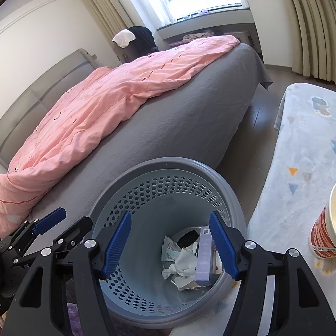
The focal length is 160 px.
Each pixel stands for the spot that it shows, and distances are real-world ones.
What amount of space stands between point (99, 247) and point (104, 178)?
0.256 m

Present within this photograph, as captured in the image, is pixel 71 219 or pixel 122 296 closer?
pixel 122 296

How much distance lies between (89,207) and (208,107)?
16.00 inches

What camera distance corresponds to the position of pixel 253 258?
2.38 inches

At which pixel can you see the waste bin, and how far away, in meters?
(165, 171), 0.282 meters

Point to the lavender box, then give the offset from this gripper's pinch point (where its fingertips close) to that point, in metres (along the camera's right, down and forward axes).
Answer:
(204, 255), offset (0.079, 0.156, 0.188)

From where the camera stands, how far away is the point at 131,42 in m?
1.322

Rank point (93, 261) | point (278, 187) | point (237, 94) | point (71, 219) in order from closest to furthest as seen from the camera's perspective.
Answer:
point (93, 261) → point (278, 187) → point (71, 219) → point (237, 94)

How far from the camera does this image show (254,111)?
3.158 ft

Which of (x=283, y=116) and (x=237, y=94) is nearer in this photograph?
(x=283, y=116)

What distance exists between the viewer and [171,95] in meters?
0.412

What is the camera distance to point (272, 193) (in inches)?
6.94

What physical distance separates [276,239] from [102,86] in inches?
39.74

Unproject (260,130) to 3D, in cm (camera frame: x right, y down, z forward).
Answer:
(57.3, -23.5, 84.7)

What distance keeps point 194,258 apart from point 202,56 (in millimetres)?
655

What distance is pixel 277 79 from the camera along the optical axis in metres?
1.090

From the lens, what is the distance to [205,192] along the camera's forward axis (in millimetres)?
268

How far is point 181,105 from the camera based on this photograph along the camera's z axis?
0.393m

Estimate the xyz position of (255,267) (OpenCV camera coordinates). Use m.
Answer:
(0.040, 0.045, 0.054)
